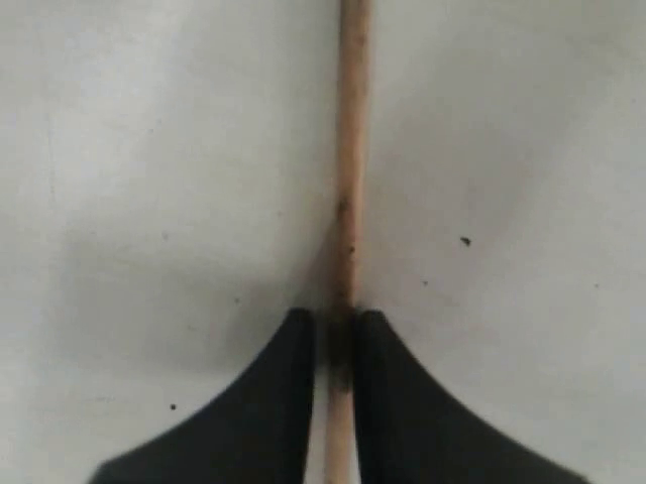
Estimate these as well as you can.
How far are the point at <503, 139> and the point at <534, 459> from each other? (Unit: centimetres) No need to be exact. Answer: About 6 centimetres
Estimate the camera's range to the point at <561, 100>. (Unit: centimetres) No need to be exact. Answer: About 10 centimetres
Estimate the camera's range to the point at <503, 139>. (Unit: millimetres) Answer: About 101 millimetres
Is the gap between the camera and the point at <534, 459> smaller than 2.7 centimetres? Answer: No
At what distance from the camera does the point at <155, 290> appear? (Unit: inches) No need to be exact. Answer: About 4 inches
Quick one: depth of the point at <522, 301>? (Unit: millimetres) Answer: About 116 millimetres
